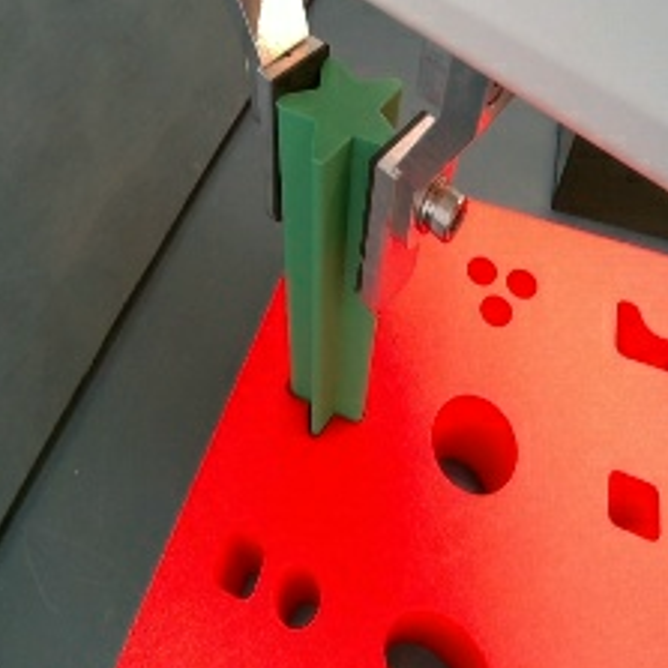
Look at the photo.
* **deeper of the surface at (588, 7) and the surface at (450, 648):** the surface at (450, 648)
* **camera range to the surface at (570, 660):** 0.17 meters
* **depth of the surface at (585, 405):** 0.21 meters
* **range to the surface at (453, 19):** 0.07 meters
* **depth of the surface at (58, 372):** 0.26 meters
